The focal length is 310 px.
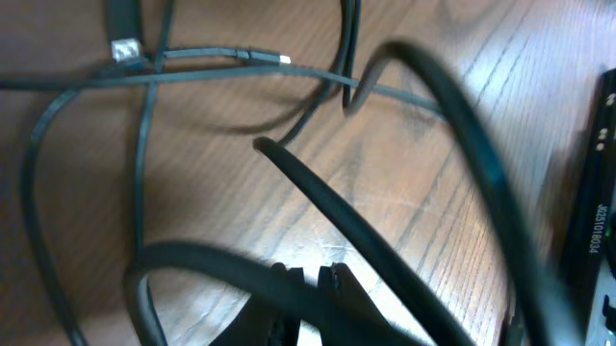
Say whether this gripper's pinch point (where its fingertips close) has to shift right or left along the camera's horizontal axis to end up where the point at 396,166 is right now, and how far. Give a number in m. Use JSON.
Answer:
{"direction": "right", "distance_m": 0.059}

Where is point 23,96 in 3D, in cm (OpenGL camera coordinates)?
(-12.7, 3.4, -13.7)

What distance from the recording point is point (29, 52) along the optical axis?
14.0 centimetres

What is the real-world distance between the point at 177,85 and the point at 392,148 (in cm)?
13.7

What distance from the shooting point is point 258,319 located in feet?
0.213

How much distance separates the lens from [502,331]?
0.734 feet

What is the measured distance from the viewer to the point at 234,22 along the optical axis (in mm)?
182

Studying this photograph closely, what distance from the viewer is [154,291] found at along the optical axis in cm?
14.5

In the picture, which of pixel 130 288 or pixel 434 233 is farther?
pixel 434 233

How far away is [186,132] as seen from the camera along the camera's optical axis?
0.161 metres

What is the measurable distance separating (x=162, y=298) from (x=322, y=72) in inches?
6.12

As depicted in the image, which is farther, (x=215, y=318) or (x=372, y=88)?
(x=372, y=88)

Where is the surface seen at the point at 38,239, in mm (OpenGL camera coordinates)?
(-115, -28, -131)

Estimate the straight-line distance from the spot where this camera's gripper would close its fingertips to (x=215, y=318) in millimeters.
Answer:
82

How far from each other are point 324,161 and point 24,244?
14.7cm

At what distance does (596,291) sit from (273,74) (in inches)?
10.62

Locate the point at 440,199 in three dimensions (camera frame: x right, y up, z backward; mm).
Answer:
(92, -19, -220)

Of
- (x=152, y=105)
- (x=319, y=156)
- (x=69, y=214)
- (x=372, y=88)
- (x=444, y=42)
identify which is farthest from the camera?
(x=444, y=42)

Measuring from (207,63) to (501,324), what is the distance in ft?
0.868

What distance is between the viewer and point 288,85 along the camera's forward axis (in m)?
0.189

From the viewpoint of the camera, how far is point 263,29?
18.8cm

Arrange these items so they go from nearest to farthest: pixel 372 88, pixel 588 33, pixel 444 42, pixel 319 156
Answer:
pixel 319 156
pixel 372 88
pixel 444 42
pixel 588 33

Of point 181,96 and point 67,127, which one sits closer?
point 67,127

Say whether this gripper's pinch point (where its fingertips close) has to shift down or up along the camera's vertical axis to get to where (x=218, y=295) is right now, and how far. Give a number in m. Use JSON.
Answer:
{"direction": "down", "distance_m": 0.027}

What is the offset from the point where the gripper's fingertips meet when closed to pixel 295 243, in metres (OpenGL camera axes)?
(-0.007, -0.006, -0.080)

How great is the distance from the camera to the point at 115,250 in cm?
14.1

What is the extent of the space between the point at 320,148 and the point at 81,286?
0.447 feet
